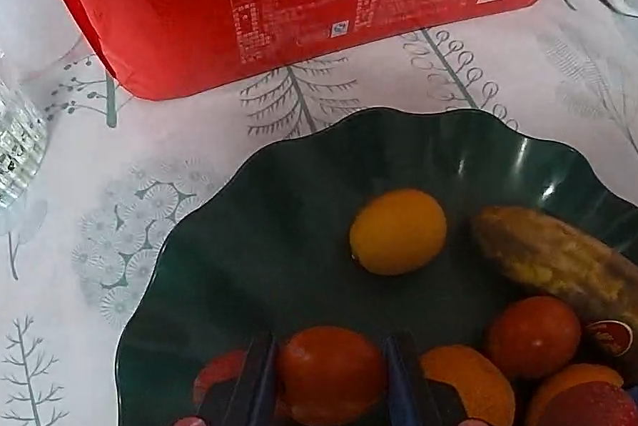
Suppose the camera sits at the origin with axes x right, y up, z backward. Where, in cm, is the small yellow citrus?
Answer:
(2.6, 0.2, -15.5)
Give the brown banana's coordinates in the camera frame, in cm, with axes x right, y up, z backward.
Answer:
(9.4, -1.4, -14.3)
